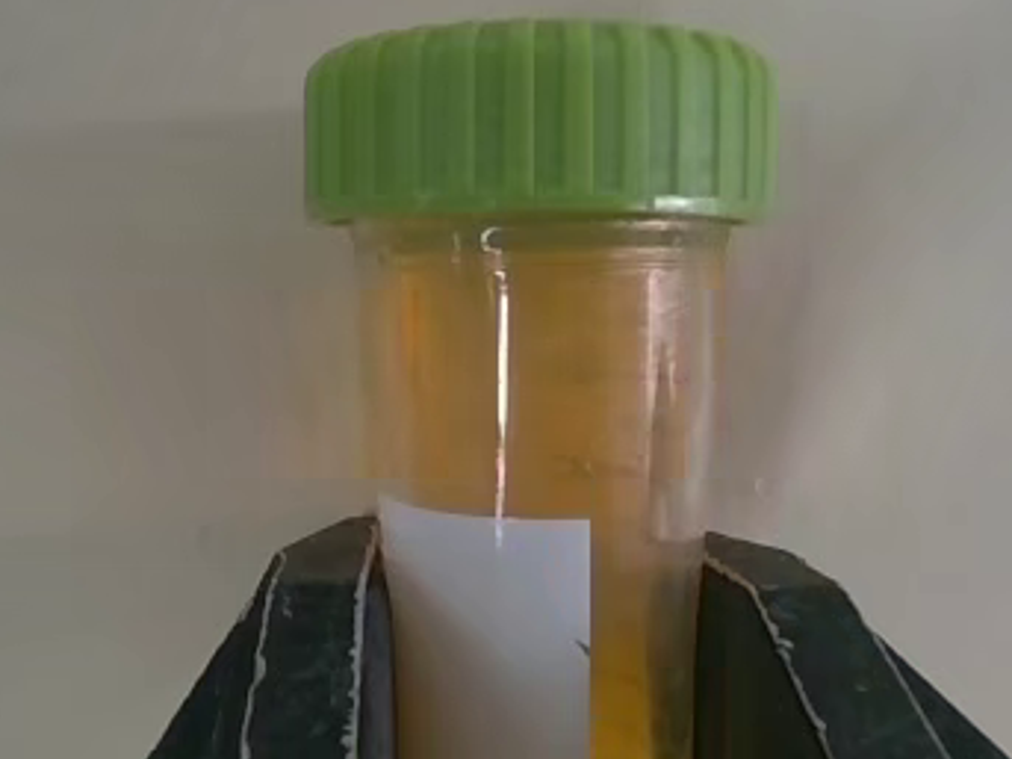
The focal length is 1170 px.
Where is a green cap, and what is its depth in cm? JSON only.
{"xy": [529, 113], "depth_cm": 7.4}
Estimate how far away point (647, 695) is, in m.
0.082
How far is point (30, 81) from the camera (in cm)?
11.1
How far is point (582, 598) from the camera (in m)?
0.079
